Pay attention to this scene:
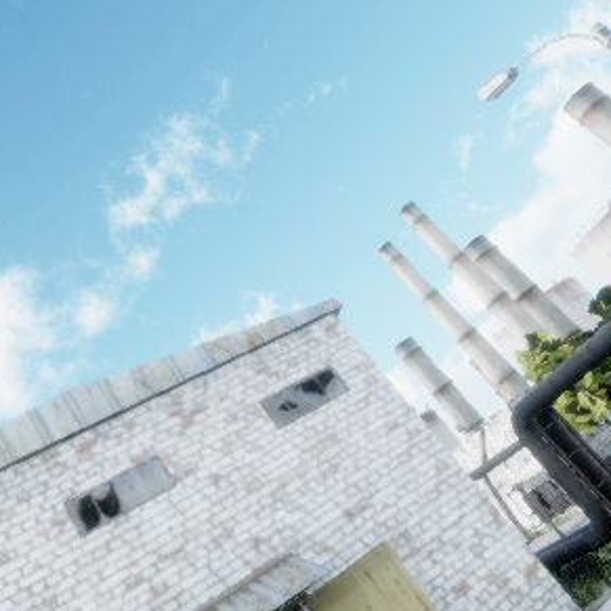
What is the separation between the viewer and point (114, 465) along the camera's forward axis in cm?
1786

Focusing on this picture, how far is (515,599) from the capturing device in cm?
1915

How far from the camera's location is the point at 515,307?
244 ft

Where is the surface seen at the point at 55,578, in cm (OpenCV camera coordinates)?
(-619, 675, 1576)

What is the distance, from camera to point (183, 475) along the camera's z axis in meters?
18.3

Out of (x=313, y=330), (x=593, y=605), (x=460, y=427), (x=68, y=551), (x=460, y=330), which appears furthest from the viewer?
(x=460, y=330)

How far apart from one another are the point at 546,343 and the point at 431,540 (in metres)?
29.9

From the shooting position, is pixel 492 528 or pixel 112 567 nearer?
pixel 112 567

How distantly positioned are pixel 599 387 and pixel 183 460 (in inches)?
1375

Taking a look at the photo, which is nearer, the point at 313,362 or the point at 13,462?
the point at 13,462

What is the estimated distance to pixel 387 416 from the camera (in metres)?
21.4

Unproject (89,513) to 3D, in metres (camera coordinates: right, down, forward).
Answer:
(-8.70, 8.34, 25.70)

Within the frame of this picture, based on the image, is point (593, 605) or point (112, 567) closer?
point (112, 567)

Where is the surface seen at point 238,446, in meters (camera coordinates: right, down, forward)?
(-2.06, 4.11, 19.31)

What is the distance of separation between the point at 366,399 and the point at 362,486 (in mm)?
2860

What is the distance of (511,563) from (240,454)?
8.01m

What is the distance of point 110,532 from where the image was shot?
16.8 meters

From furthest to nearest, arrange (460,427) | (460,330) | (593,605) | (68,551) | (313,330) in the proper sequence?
(460,330), (460,427), (313,330), (593,605), (68,551)

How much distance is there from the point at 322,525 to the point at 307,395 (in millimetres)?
7768

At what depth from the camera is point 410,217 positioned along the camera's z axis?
79.8m

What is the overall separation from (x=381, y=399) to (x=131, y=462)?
319 inches

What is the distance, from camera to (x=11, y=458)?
1678 centimetres

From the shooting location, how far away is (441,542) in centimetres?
1947
